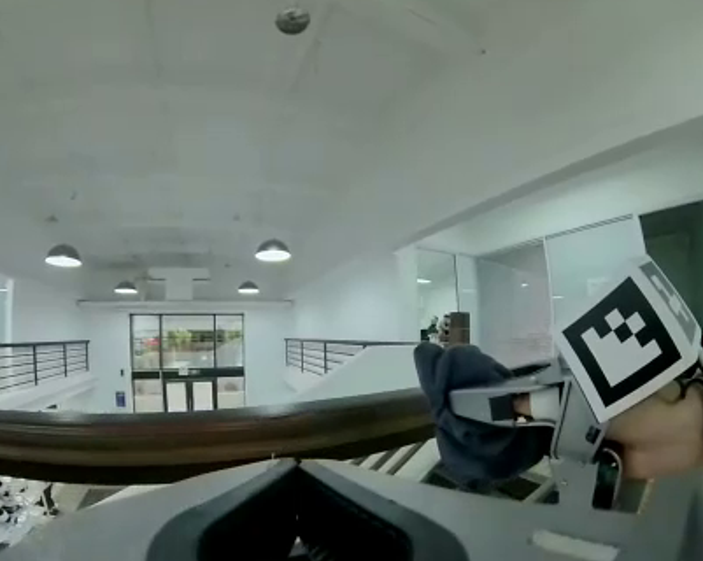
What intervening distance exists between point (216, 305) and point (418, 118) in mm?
6839

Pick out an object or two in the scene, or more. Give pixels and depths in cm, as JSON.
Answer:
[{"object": "handrail", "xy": [78, 435], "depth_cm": 14.5}]

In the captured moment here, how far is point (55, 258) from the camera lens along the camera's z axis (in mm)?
2160

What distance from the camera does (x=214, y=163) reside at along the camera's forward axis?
3463 millimetres

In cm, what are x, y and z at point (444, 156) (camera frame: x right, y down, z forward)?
(93.3, -122.9, 261.4)

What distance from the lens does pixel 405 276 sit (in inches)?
142.93

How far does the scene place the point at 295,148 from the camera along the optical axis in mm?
3504

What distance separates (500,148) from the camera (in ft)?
6.79

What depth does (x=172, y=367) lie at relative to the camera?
625.6 cm

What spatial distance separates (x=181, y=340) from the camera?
6552 mm

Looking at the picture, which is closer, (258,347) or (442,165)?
(442,165)

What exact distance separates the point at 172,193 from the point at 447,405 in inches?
192.70

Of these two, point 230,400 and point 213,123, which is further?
point 230,400

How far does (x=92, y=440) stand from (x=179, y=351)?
8.07 m

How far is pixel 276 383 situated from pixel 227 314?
2.63m

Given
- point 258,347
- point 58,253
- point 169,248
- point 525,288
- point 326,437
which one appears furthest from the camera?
point 258,347

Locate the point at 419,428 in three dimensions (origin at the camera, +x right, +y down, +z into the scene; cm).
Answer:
(9.9, 19.3, 32.3)

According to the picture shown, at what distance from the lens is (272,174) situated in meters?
3.92
